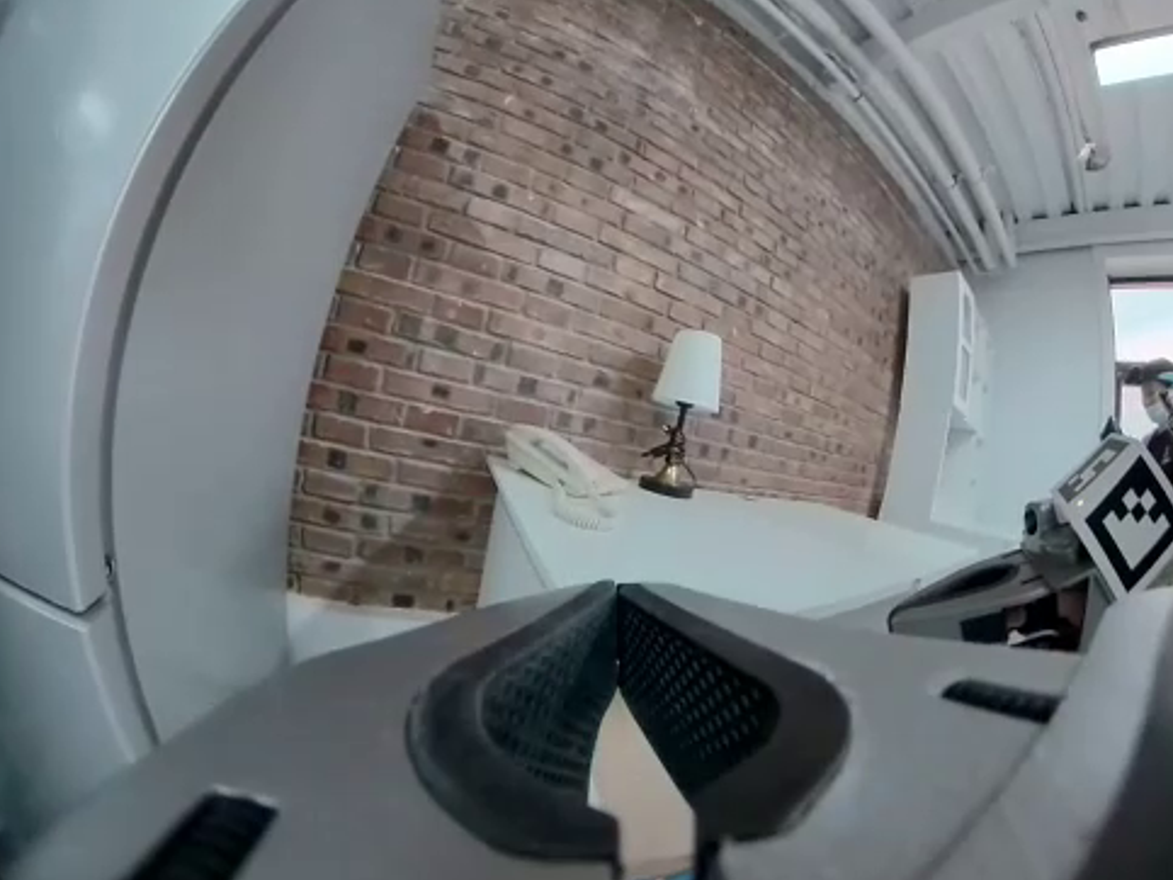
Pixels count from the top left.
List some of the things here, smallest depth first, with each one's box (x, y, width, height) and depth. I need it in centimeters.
- white corded telephone: [505, 425, 122, 105], 57.2 cm
- table lamp: [641, 331, 80, 167], 79.0 cm

